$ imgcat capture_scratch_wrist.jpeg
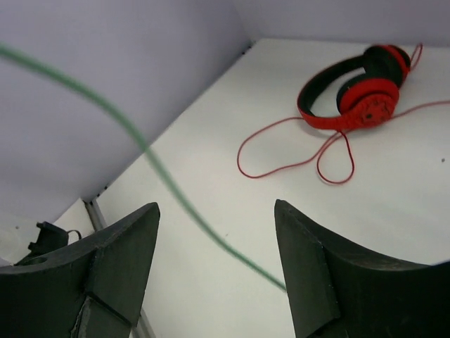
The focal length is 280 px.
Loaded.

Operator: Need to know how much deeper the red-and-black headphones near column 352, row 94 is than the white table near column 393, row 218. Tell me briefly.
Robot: 6.5 cm behind.
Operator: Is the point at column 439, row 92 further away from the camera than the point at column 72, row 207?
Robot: no
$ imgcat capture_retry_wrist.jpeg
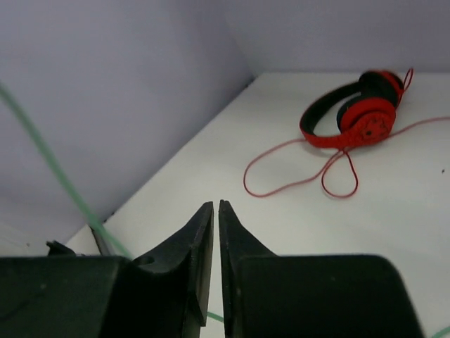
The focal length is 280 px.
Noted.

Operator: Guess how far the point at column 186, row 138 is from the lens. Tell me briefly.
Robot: 91.2 cm, roughly.
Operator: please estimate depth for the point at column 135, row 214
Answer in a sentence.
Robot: That's 72.6 cm.
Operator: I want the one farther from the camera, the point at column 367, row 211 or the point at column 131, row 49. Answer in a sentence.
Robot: The point at column 131, row 49 sits farther back.
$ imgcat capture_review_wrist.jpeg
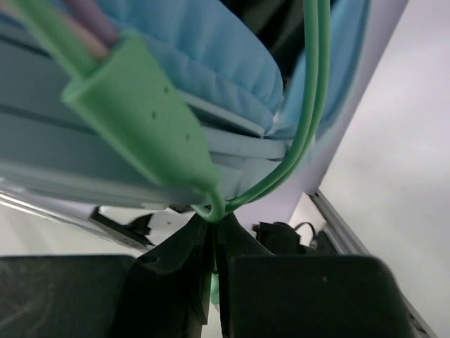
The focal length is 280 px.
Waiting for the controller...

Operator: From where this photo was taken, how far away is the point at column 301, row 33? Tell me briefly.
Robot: Looks like 16.8 cm.
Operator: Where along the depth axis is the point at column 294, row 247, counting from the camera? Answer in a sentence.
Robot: I'd estimate 44.8 cm.
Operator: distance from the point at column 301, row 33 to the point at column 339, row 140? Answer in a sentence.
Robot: That's roughly 52.1 cm.
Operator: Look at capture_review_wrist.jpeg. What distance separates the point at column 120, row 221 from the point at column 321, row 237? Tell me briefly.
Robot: approx 38.5 cm
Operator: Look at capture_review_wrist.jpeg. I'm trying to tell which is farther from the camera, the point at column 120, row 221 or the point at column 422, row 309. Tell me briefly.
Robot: Probably the point at column 120, row 221.
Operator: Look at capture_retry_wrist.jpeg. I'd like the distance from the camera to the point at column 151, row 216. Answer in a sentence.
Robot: The depth is 68.4 cm.
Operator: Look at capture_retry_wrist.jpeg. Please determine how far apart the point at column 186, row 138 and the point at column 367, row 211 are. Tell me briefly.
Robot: ~63.1 cm
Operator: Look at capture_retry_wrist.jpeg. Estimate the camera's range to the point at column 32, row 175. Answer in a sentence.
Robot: I'd say 70.2 cm.
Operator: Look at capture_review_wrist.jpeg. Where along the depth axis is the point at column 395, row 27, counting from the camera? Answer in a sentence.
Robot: I'd estimate 59.0 cm.
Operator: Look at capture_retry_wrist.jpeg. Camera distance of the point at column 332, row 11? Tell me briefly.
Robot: Roughly 59.0 cm from the viewpoint.
